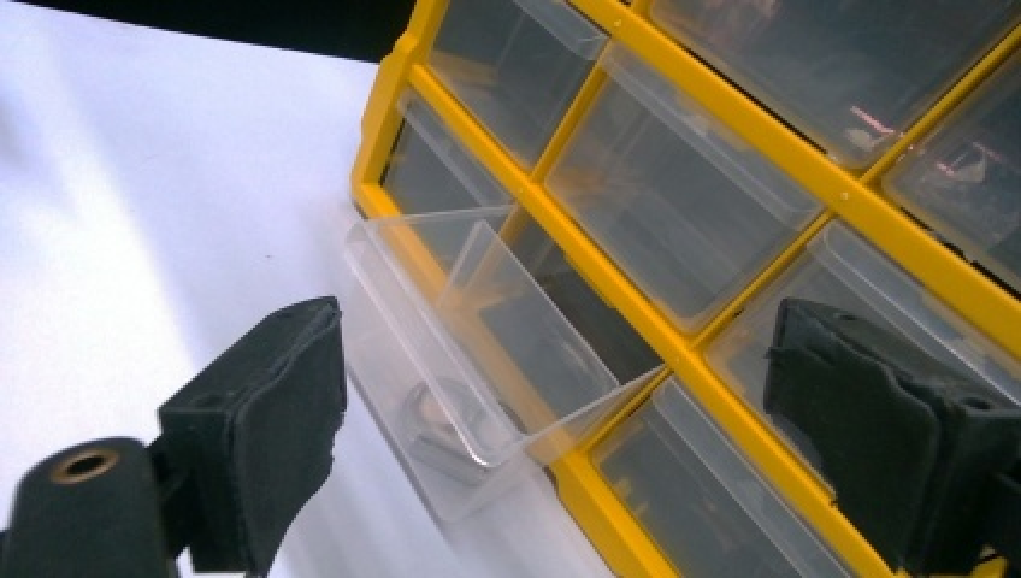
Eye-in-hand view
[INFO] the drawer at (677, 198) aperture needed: 0.109 metres.
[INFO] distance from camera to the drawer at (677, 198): 0.235 metres.
